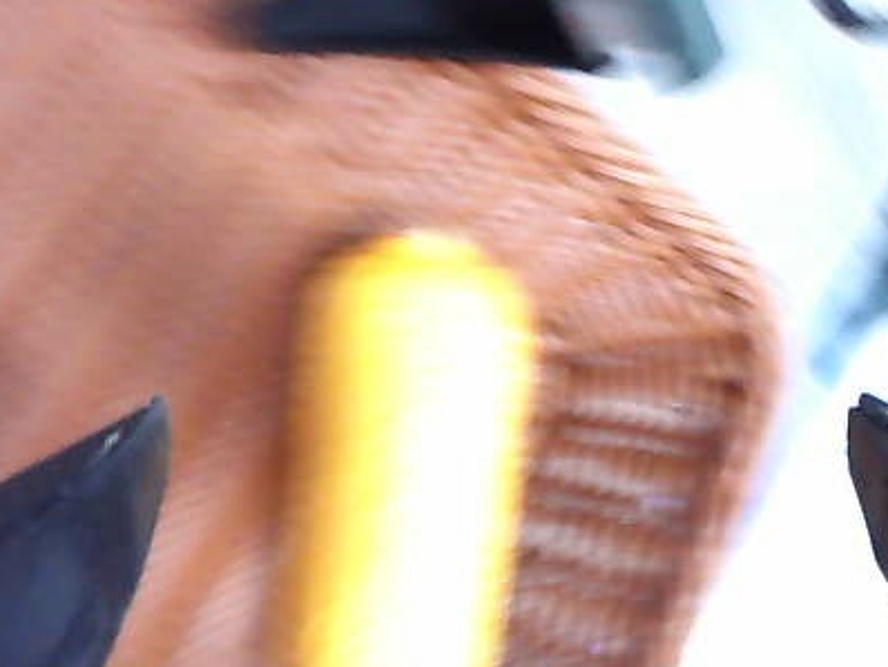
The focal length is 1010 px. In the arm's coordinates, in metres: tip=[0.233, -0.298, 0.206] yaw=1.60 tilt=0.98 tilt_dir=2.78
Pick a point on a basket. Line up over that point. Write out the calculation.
Basket: at (63, 201)
Going straight down, the gripper lands at: (191, 619)
Offset right in the image ≈ -0.054 m
Offset up in the image ≈ 0.090 m
Image right, in the arm's axes = (cos(yaw), sin(yaw)) = (cos(1.60), sin(1.60)) = (-0.029, 1.000)
Image up, in the arm's axes = (-sin(yaw), cos(yaw)) = (-1.000, -0.029)
Move = offset right × image right + offset up × image up = -0.054 × (-0.029, 1.000) + 0.090 × (-1.000, -0.029) = (-0.088, -0.057) m
Goal = tip + move = (0.233, -0.298) + (-0.088, -0.057) = (0.145, -0.355) m
Distance to move = √((-0.088)² + (-0.057)²) = 0.105 m
Already lined up (within 0.02 m)? 0.105 ≥ 0.02, so no
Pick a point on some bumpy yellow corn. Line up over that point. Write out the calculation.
Bumpy yellow corn: at (416, 358)
Going straight down, the gripper lands at: (191, 619)
Offset right in the image ≈ 0.032 m
Offset up in the image ≈ 0.056 m
Image right, in the arm's axes = (cos(yaw), sin(yaw)) = (cos(1.60), sin(1.60)) = (-0.029, 1.000)
Image up, in the arm's axes = (-sin(yaw), cos(yaw)) = (-1.000, -0.029)
Move = offset right × image right + offset up × image up = 0.032 × (-0.029, 1.000) + 0.056 × (-1.000, -0.029) = (-0.057, 0.030) m
Goal = tip + move = (0.233, -0.298) + (-0.057, 0.030) = (0.176, -0.268) m
Distance to move = √((-0.057)² + 0.030²) = 0.064 m
Already lined up (within 0.02 m)? 0.064 ≥ 0.02, so no
